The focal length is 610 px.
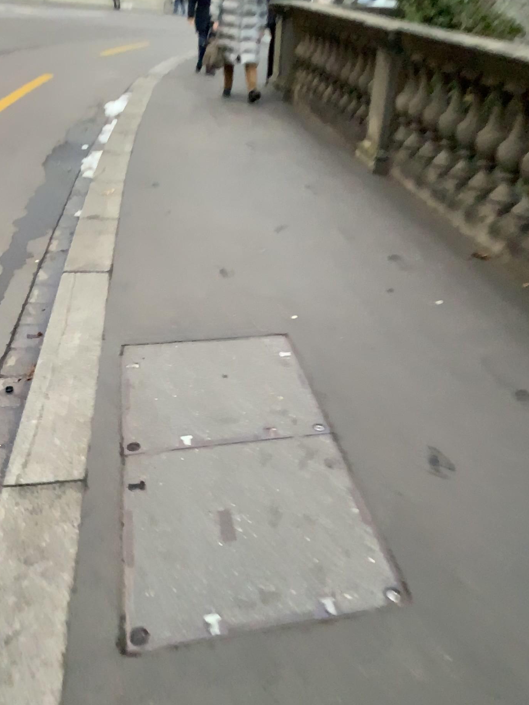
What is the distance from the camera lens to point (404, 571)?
1659 mm

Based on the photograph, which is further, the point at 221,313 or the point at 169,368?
the point at 221,313

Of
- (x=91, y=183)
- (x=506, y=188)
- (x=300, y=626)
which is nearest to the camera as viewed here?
(x=300, y=626)

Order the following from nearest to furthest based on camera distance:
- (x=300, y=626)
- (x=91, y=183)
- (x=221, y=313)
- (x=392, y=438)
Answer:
(x=300, y=626) < (x=392, y=438) < (x=221, y=313) < (x=91, y=183)

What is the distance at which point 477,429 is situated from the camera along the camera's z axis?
2.18 metres

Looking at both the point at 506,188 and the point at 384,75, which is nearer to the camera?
the point at 506,188

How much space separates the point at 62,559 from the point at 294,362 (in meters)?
1.22

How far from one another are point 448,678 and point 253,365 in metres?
1.38

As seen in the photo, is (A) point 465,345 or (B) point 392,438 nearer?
(B) point 392,438

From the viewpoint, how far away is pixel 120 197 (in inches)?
165

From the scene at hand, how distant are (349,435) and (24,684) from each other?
1.22m

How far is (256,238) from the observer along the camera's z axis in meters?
3.66

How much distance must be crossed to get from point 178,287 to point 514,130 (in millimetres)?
2097

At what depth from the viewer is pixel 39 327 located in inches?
111

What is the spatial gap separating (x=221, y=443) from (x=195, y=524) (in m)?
0.37

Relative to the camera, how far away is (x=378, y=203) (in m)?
4.33

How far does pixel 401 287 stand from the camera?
3.19 meters

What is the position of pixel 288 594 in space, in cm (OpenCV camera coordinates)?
(6, 63, 159)

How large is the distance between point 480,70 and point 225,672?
3496 millimetres

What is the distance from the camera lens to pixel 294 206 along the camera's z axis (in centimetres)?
417

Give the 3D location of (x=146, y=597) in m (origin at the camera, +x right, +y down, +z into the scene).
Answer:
(-0.30, 0.62, 1.56)

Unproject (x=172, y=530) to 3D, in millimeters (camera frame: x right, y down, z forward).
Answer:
(-261, 508, 1749)

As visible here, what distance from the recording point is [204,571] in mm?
1638
